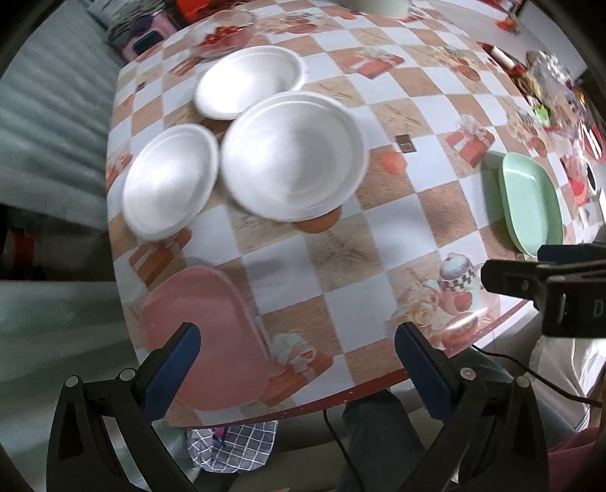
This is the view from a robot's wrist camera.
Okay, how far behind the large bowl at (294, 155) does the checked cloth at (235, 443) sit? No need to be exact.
It's 308 millimetres deeper.
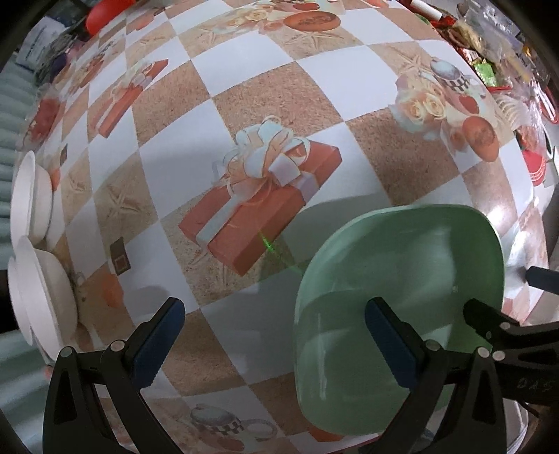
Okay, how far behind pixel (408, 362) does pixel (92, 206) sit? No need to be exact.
It's 93 millimetres deeper.
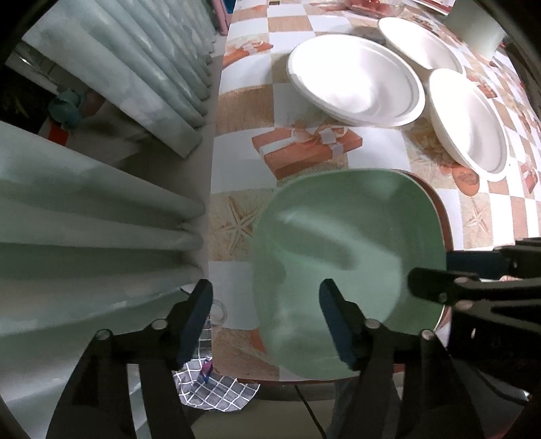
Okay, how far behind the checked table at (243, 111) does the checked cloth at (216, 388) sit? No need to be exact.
It's 253 millimetres deeper.
